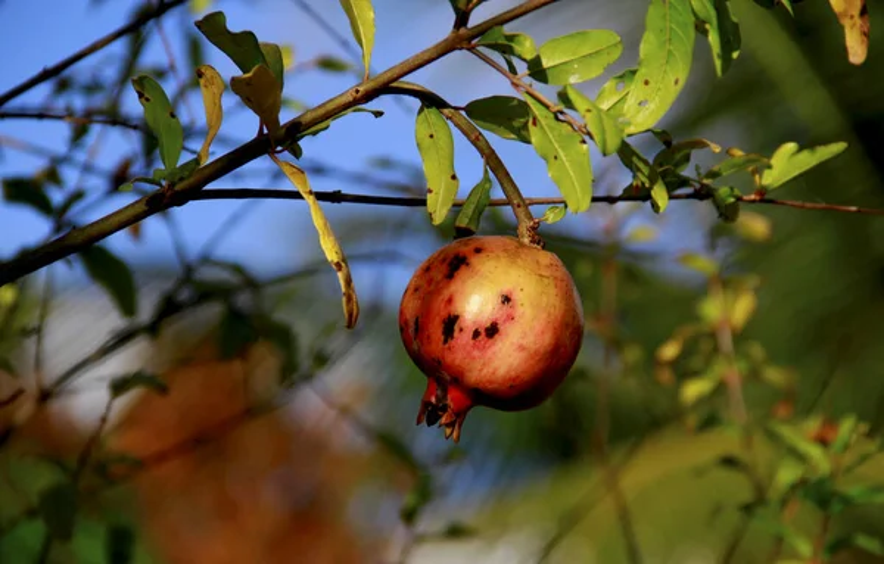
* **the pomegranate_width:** 0.07 meters
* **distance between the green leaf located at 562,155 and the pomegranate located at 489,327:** 0.07 meters
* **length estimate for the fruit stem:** 0.08 meters
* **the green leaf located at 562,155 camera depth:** 0.57 meters
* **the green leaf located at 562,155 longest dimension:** 0.05 meters
